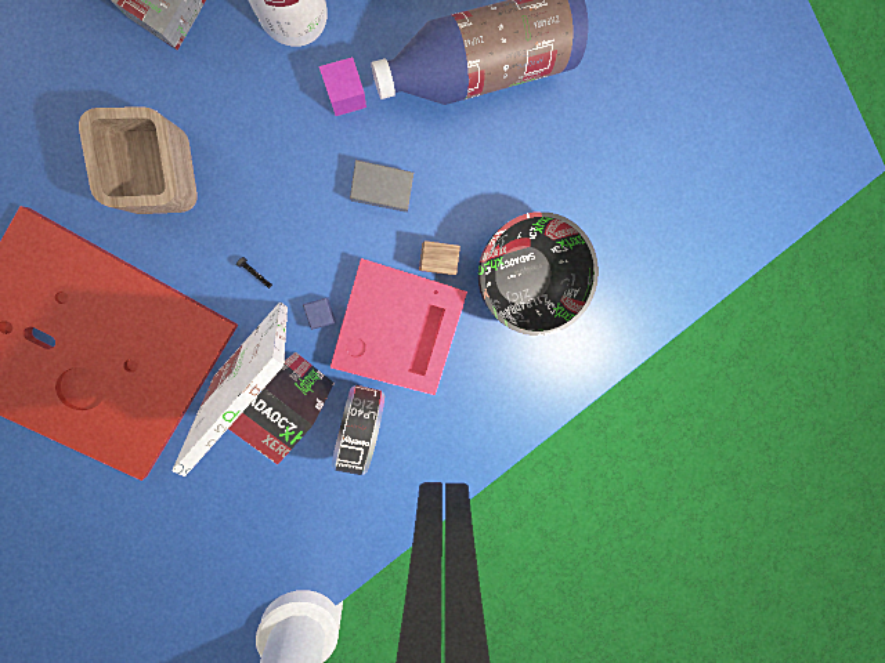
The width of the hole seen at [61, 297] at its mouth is 1.2 centimetres.
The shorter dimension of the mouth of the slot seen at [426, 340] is 1.9 centimetres.
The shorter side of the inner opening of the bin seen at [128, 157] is 5.2 centimetres.
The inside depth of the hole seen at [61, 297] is 0.4 centimetres.
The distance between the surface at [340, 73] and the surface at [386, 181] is 10.0 centimetres.
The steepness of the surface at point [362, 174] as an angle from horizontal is 0 deg.
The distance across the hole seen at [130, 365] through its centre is 1.3 centimetres.
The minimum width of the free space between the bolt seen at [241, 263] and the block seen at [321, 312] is 3.7 centimetres.
